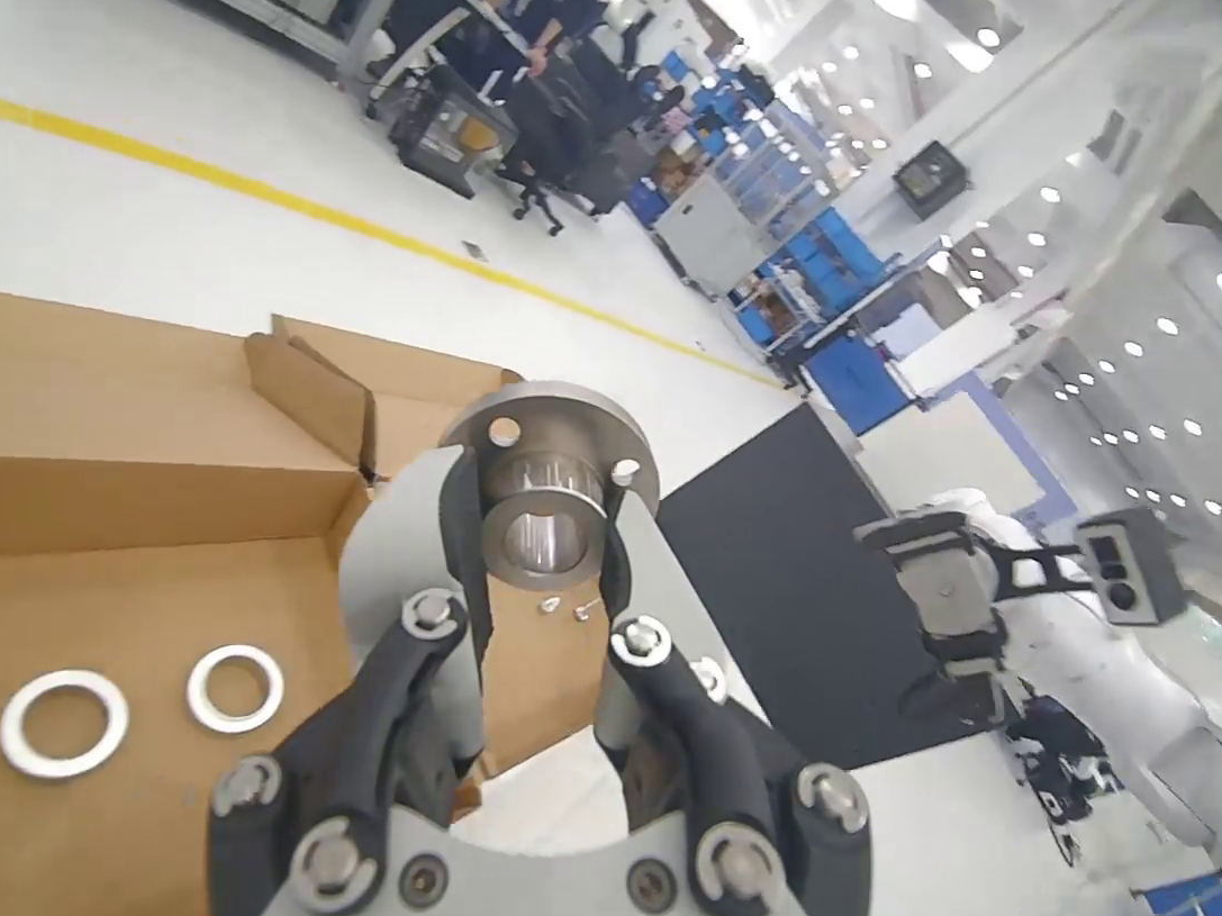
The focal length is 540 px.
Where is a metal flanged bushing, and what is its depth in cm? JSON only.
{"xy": [551, 444], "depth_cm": 13.2}
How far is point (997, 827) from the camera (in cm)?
343.1
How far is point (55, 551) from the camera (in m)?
0.281
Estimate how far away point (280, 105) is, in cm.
217.6
